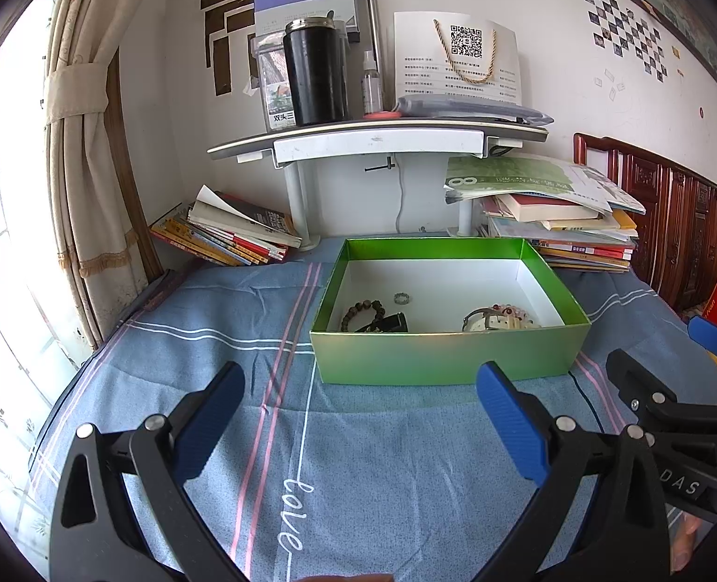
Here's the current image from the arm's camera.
Input: Compute the depth of the green box at (445, 353) in camera coordinates.
Output: 24.6 centimeters
Input: Given 10 centimeters, is the blue cloth at (359, 475) nearer the camera than that? (yes/no)
Output: no
Input: In three-dimensional space, how far apart are the spot at pixel (549, 94) and the spot at pixel (474, 495)?
Output: 76.9 centimeters
